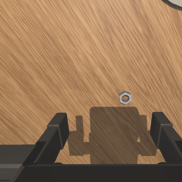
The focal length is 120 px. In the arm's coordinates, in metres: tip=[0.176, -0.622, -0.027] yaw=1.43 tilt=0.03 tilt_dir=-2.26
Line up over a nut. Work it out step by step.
Nut: pixel (126, 100)
Going straight down, the gripper lands at: (110, 98)
Error right in the image ~ 0.019 m
Error up in the image ~ -0.001 m
Image right, in the arm's axes = (cos(yaw), sin(yaw)) = (cos(1.43), sin(1.43)) = (0.140, 0.990)
Image up, in the arm's axes = (-sin(yaw), cos(yaw)) = (-0.990, 0.140)
Move = error right * image right + error up * image up = 0.019 * (0.140, 0.990) + (-0.001) * (-0.990, 0.140) = (0.004, 0.019) m
Goal = tip + move = (0.176, -0.622) + (0.004, 0.019) = (0.180, -0.603) m
Length of the move = sqrt(0.004**2 + 0.019**2) = 0.019 m
Already lined up (within 0.02 m)? 0.019 < 0.02, so yes
